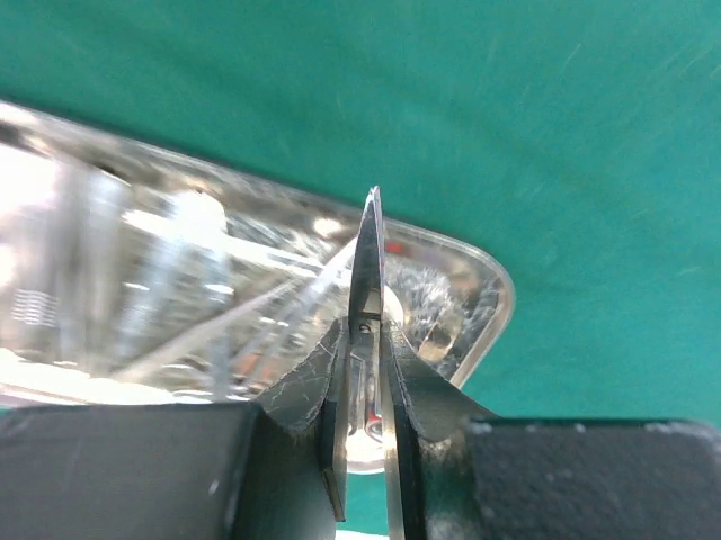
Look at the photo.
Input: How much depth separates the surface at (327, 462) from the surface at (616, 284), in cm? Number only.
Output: 11.4
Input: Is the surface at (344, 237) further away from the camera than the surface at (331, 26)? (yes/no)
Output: Yes.
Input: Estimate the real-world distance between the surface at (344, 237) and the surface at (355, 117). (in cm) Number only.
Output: 4.7
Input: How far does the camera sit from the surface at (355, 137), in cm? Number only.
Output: 15.0
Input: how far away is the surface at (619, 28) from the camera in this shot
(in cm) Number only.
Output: 13.0
